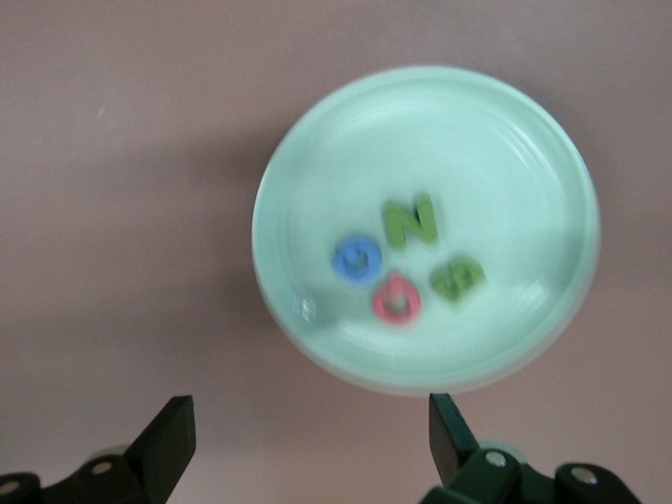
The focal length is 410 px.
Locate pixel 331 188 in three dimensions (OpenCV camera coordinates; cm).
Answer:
(-0.5, -4.1, 25.6)

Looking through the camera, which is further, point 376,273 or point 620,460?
point 620,460

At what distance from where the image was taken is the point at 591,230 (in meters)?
0.226

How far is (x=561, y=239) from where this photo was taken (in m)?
0.243

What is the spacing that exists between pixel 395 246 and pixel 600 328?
152 mm

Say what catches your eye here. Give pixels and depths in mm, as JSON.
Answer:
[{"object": "mint green plate", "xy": [545, 169], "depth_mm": 232}]

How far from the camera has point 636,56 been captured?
0.709 ft

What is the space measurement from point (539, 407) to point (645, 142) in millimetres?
195

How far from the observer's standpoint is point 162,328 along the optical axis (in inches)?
12.33

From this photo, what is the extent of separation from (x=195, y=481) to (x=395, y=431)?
194mm

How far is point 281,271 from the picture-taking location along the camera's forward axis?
0.266m

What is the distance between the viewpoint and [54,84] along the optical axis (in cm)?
25.5

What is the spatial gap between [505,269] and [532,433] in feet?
0.469

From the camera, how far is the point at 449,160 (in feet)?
0.796

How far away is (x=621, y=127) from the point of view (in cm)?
22.9

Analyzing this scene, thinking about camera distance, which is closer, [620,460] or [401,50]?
[401,50]

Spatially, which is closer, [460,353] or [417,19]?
[417,19]

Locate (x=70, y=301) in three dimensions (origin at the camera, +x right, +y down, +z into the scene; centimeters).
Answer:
(-20.9, 3.8, 31.4)
